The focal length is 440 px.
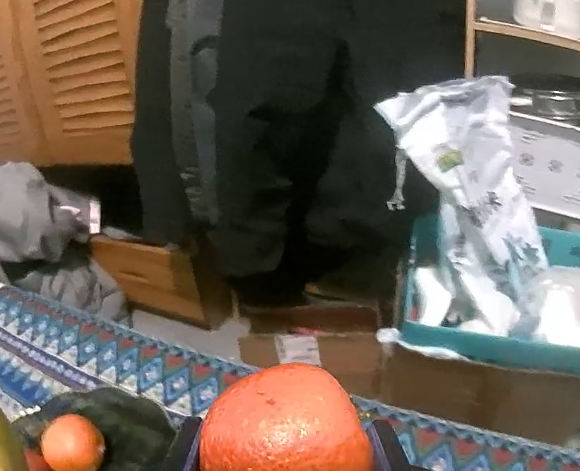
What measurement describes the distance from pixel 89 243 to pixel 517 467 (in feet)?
3.380

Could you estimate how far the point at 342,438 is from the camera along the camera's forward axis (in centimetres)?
8.4

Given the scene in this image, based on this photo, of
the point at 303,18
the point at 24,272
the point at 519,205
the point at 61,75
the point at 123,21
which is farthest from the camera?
the point at 24,272

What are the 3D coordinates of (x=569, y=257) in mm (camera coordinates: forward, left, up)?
(635, -474, -15)

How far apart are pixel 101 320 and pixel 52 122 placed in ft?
1.966

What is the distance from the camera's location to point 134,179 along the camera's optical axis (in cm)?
110.2

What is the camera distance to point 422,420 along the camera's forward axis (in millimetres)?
352

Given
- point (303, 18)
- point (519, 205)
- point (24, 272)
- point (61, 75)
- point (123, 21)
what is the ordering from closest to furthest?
point (303, 18)
point (519, 205)
point (123, 21)
point (61, 75)
point (24, 272)

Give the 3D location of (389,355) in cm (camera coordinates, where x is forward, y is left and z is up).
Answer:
(55.0, -13.3, -15.6)

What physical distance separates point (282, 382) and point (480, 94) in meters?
0.570

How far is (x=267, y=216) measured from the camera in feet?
2.097

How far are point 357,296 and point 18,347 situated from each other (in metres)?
0.649

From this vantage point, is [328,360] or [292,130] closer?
[292,130]

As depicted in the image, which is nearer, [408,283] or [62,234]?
[408,283]

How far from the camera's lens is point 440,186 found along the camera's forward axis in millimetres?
517

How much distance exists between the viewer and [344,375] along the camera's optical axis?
30.12 inches

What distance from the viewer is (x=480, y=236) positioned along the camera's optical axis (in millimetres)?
527

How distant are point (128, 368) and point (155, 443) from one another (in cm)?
11.1

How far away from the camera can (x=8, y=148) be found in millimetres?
979

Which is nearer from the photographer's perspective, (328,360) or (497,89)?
(497,89)

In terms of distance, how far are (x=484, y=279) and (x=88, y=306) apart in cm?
85.3

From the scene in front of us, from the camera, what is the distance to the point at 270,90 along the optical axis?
0.540 meters

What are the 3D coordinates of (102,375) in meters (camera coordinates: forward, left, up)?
(0.450, 0.217, -0.153)
